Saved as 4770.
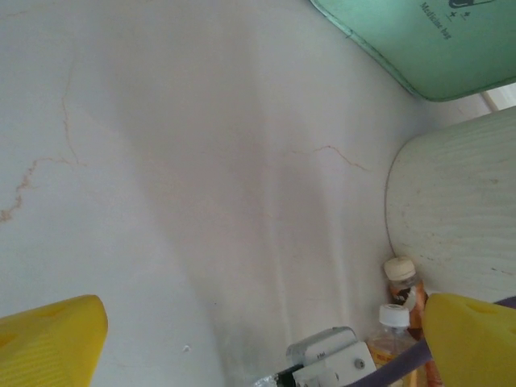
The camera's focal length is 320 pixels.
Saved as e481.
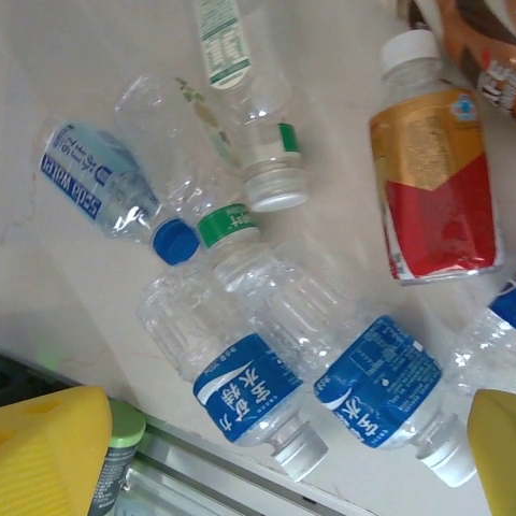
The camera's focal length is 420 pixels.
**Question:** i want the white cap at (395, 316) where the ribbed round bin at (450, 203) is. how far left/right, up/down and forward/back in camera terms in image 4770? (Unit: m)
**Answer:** right: 0.049 m, then up: 0.121 m, then back: 0.016 m

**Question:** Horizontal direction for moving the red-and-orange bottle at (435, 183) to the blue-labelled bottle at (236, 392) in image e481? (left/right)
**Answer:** left

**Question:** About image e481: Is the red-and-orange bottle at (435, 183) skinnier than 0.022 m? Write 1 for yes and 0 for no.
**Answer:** 0

